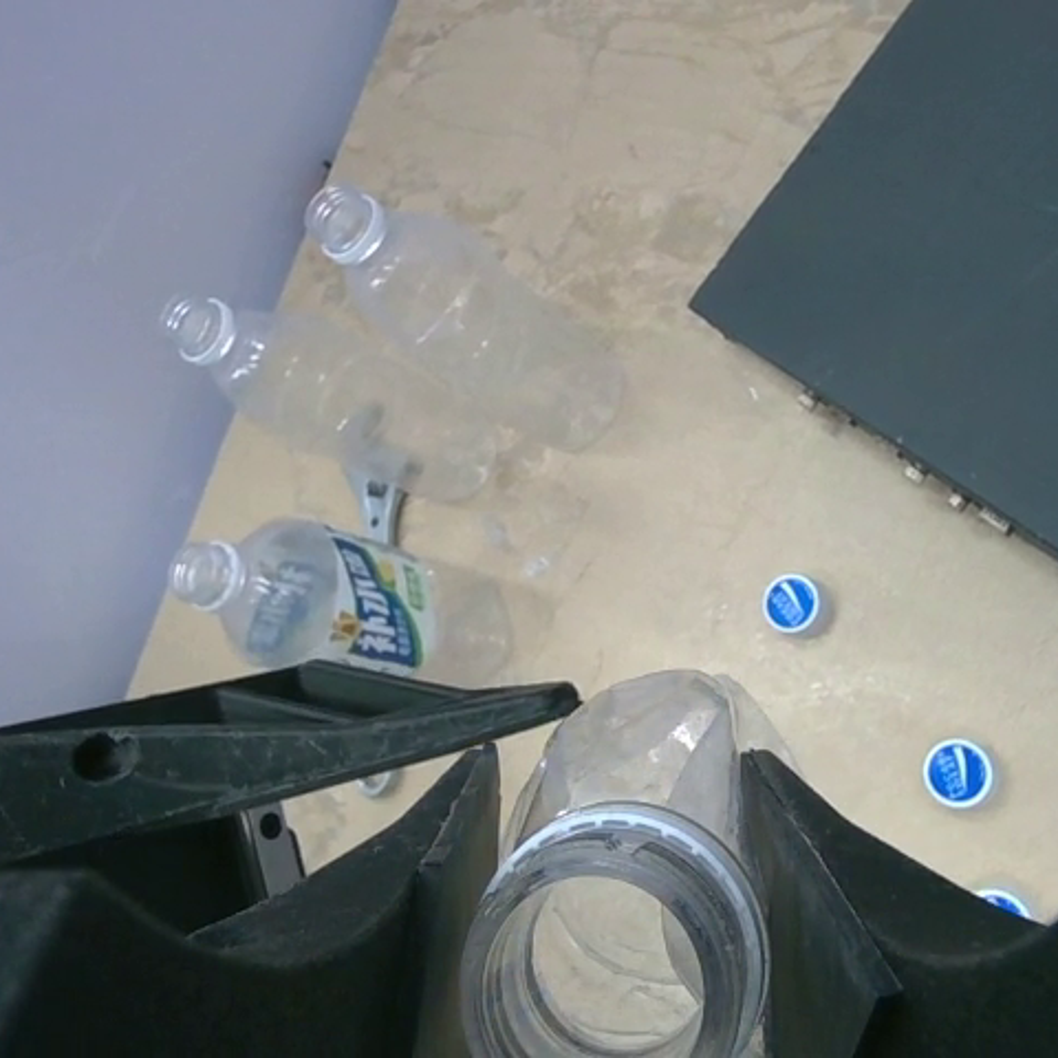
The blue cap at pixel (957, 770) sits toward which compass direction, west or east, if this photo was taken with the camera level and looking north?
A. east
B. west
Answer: A
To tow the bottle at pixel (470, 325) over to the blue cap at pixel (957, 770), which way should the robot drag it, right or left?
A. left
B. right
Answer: B
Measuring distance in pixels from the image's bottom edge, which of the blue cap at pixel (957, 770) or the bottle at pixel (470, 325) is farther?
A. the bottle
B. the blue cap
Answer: A
